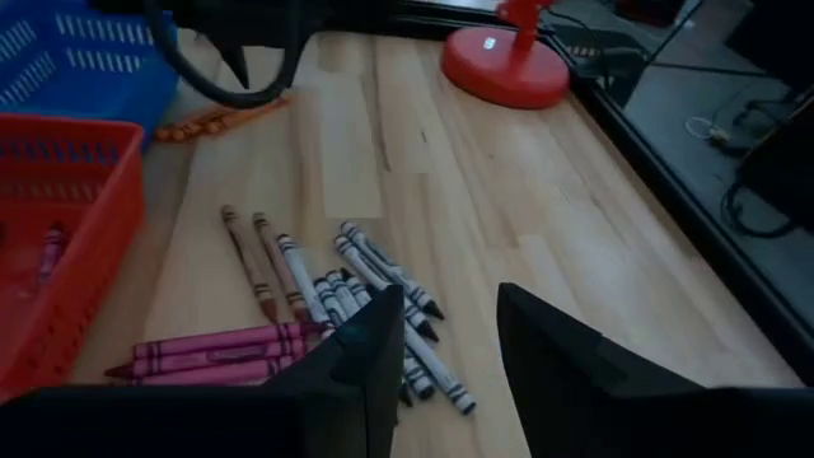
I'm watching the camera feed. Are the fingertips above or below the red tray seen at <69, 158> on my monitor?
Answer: below
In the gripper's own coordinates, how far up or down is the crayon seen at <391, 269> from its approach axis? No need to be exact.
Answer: 6 centimeters down
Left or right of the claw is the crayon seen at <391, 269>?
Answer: left
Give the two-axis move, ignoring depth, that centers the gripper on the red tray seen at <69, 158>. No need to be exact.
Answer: 21 centimeters to the left, then 1 centimeter up
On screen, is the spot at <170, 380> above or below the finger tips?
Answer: below
